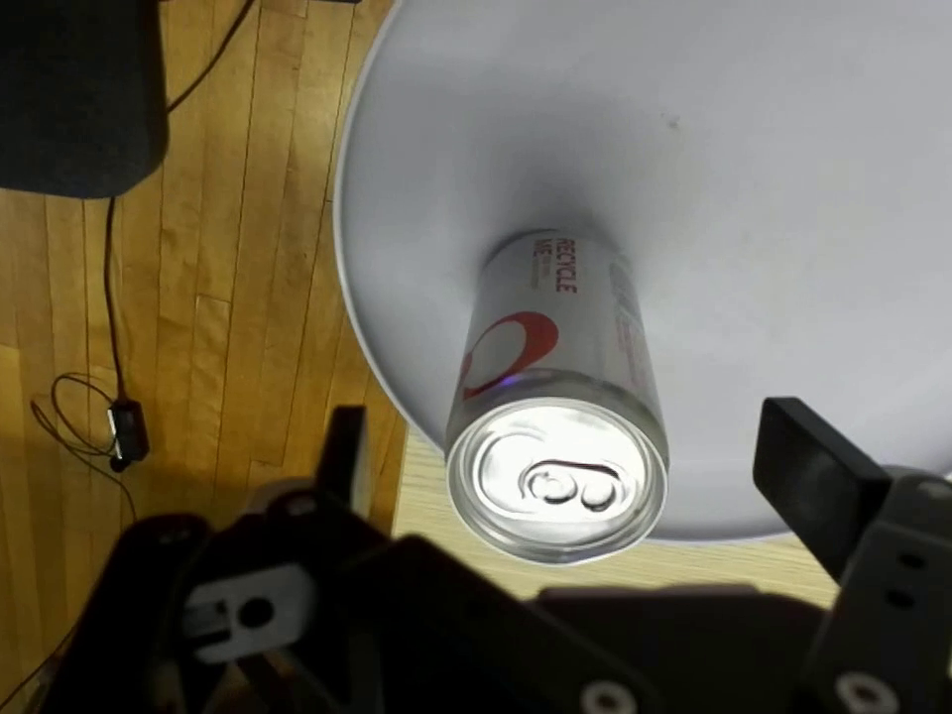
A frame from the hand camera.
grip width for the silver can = 0.055 m
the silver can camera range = 0.176 m
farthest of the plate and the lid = the plate
